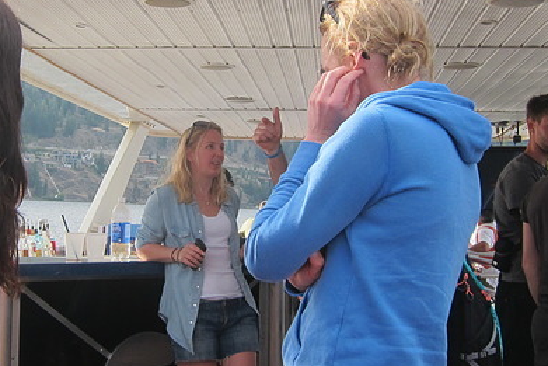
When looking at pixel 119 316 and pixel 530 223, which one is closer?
pixel 530 223

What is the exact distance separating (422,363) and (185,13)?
2.99 meters

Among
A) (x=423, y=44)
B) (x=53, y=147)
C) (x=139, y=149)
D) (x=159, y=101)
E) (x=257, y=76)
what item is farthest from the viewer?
(x=53, y=147)

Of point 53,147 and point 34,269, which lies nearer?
point 34,269

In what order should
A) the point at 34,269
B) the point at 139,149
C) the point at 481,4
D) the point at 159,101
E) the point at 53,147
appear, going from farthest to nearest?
1. the point at 53,147
2. the point at 139,149
3. the point at 159,101
4. the point at 481,4
5. the point at 34,269

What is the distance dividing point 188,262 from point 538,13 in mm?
2197

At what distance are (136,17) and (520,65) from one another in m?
2.70

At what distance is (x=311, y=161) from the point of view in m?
1.70

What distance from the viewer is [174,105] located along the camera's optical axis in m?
7.68

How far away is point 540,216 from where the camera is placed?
11.7 ft

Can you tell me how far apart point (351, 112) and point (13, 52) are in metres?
0.68

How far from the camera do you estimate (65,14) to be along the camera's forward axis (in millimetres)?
4250

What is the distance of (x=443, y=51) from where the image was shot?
5.20 metres

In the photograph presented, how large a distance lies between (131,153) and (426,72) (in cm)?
788

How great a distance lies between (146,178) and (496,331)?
1040 cm

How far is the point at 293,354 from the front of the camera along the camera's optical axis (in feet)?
5.45

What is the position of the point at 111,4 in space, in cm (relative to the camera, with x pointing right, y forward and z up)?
(-81, 405, 89)

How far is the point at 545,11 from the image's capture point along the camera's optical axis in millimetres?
4253

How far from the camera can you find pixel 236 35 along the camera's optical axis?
4.76 meters

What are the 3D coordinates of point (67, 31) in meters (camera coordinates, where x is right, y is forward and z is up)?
(-1.18, 4.60, 0.86)

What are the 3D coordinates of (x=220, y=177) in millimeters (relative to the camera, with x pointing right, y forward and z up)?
(-259, 3981, 27)

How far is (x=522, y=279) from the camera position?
4007 mm
